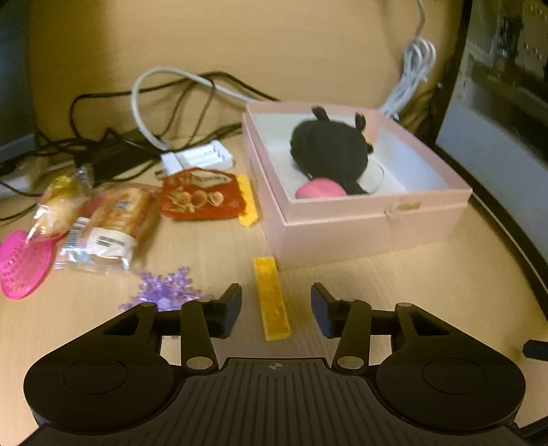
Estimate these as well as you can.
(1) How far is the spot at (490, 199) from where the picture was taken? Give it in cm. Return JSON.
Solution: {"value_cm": 26.0}
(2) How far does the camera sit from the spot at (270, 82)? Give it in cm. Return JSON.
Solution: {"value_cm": 32.0}
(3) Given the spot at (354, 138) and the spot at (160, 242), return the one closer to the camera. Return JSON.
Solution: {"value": "spot at (160, 242)"}
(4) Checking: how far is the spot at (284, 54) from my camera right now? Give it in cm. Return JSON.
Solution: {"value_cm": 29.4}
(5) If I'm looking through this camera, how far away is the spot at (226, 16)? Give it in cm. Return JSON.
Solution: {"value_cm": 23.8}
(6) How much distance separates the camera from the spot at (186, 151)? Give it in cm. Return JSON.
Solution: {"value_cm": 29.4}
